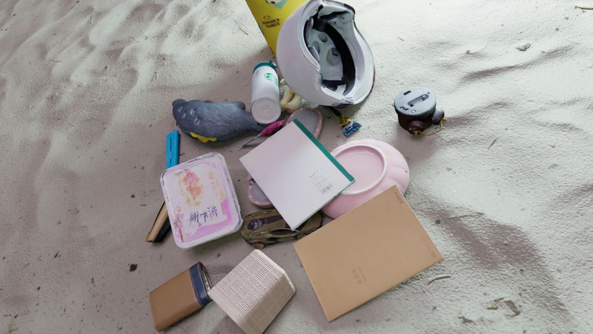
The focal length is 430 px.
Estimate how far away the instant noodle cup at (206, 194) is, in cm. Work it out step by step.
Opposite edges: (188, 160), (213, 240)
Real span across the line of sight ~ 16.8 cm
Apparent span = sqrt((213 - 188)**2 + (240 - 160)**2) = 84 px
Distance from the camera = focal length * real span / apparent span = 430 * 16.8 / 84 = 86.0 cm
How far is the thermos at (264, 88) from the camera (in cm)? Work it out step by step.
Opposite edges: (262, 61), (267, 124)
Real span across the line of sight ~ 14.9 cm
Apparent span = sqrt((267 - 262)**2 + (124 - 61)**2) = 63 px
Distance from the camera = focal length * real span / apparent span = 430 * 14.9 / 63 = 101.7 cm
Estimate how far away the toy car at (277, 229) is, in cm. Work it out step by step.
Opposite edges: (240, 233), (321, 214)
Real span across the line of sight ~ 15.8 cm
Apparent span = sqrt((321 - 240)**2 + (233 - 214)**2) = 83 px
Distance from the camera = focal length * real span / apparent span = 430 * 15.8 / 83 = 81.9 cm
